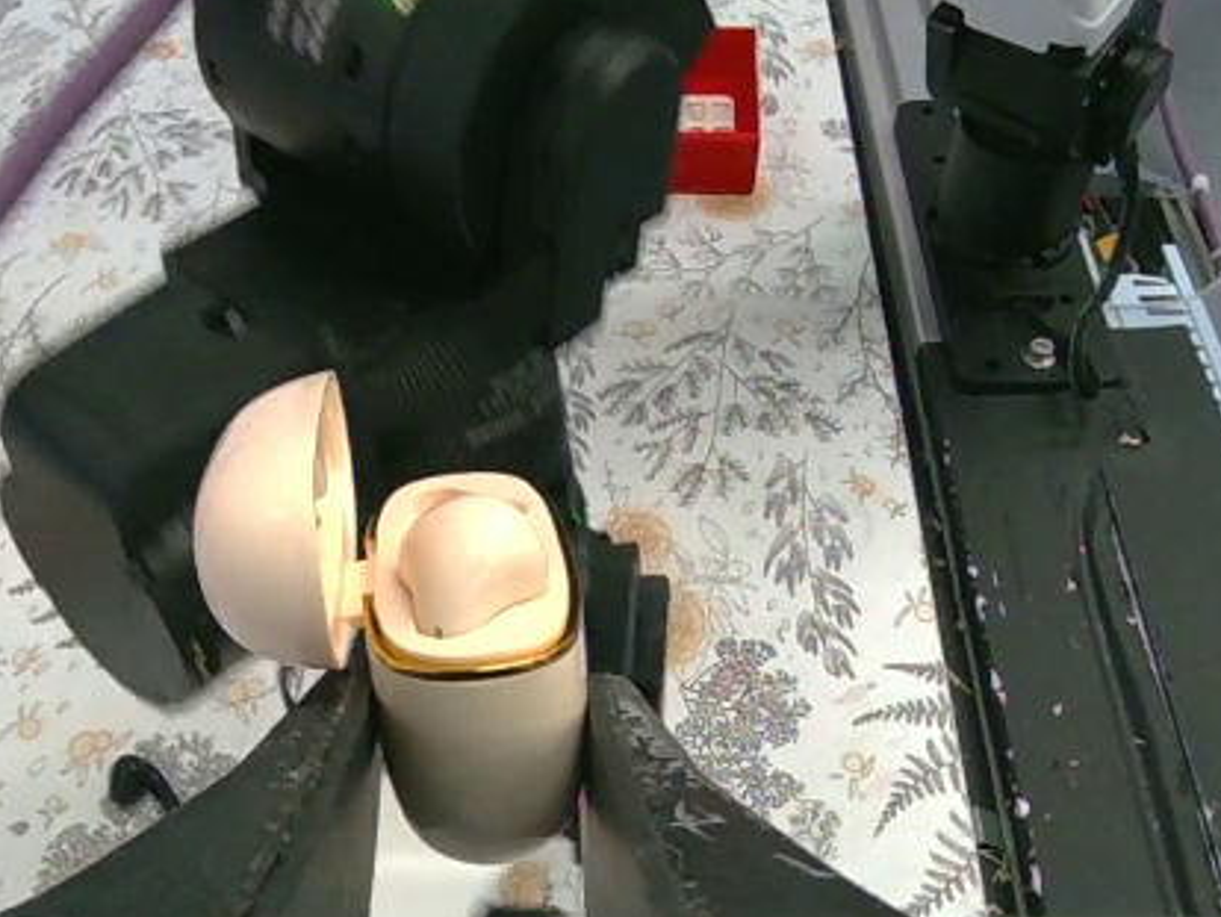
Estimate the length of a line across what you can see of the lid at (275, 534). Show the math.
Physical span ≈ 2.7 cm
Edge pixels: (265, 394), (285, 662)
Span in the image = √((285 − 265)² + (662 − 394)²) = 269 px
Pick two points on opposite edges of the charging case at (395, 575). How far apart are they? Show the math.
Physical span ≈ 4.9 cm
Edge pixels: (240, 411), (576, 767)
Span in the image = √((576 − 240)² + (767 − 411)²) = 490 px
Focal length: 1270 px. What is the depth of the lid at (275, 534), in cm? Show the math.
Depth = focal length × physical span ÷ span in the image = 1270 × 2.7 ÷ 269 = 12.7 cm
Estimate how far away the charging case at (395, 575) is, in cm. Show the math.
Depth = focal length × physical span ÷ span in the image = 1270 × 4.9 ÷ 490 = 12.7 cm
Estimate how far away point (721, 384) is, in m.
0.567
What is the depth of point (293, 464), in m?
0.120
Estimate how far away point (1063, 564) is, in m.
0.496
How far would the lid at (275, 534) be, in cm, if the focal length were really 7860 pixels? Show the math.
Depth = focal length × physical span ÷ span in the image = 7860 × 2.7 ÷ 269 = 78.9 cm
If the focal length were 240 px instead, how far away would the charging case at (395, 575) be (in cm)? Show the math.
Depth = focal length × physical span ÷ span in the image = 240 × 4.9 ÷ 490 = 2.4 cm
